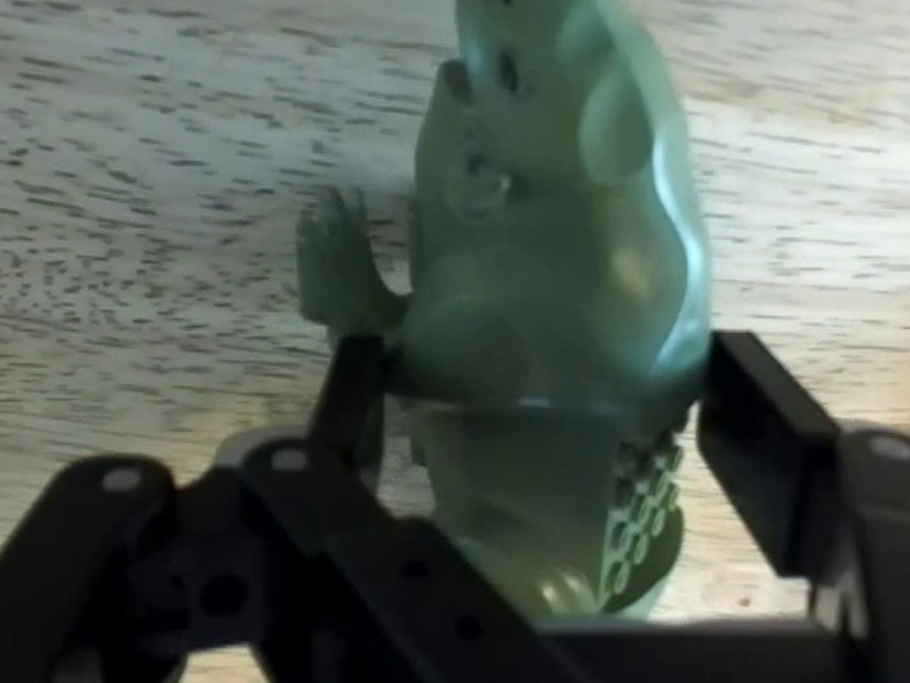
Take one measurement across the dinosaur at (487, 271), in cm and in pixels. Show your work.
True size: about 6.6 cm
Endpoints: (298, 271), (708, 271)
Apparent size = 708 - 298 = 410 px
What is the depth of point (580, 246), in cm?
14.1
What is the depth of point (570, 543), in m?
0.151
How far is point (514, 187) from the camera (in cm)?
14.6
